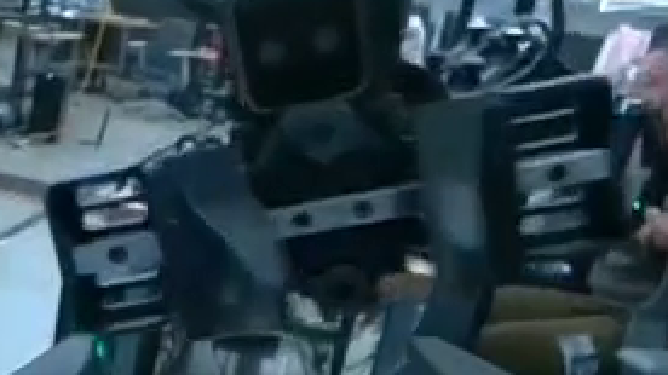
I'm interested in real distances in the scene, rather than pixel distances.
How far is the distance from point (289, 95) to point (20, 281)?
3309 mm

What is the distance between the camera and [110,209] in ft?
0.85

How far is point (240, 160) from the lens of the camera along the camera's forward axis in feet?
0.81

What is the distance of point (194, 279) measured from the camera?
0.805 feet

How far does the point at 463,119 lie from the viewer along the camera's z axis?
248 mm

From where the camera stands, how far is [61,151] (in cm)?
551.7

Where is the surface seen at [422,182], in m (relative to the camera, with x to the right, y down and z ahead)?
(0.025, -0.001, 0.243)

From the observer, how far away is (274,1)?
25.7 centimetres

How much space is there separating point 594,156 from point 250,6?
11.8cm

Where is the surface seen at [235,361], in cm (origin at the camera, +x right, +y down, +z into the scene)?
(-35.0, 61.6, 272.9)

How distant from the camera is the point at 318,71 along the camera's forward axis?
268mm

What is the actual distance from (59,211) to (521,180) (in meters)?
0.15

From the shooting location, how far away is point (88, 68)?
219.86 inches

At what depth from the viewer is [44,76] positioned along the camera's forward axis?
18.093 feet

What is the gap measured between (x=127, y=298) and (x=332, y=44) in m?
0.11

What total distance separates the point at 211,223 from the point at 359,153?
0.06 meters

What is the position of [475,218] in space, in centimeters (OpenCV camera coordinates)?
(4.1, 1.0, 24.5)

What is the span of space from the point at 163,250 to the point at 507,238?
0.348ft
